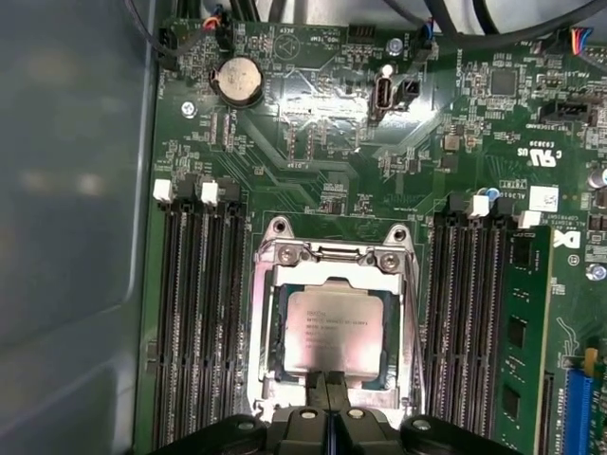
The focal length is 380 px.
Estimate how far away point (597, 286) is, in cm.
17.4
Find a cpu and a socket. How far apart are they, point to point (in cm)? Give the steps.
Cpu: pixel (333, 331), depth ≈ 16.9 cm
Socket: pixel (333, 255), depth ≈ 17.1 cm
Difference in the image plane ≈ 3.4 cm
Depth difference = 17.1 − 16.9 = 0.2 cm
Total distance = √(difference in the image plane² + depth difference²) = √(3.4² + 0.2²) = 3.4 cm
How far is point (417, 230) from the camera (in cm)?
17.6
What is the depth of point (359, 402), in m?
0.17
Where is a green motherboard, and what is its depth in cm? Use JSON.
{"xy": [313, 123], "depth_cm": 17.7}
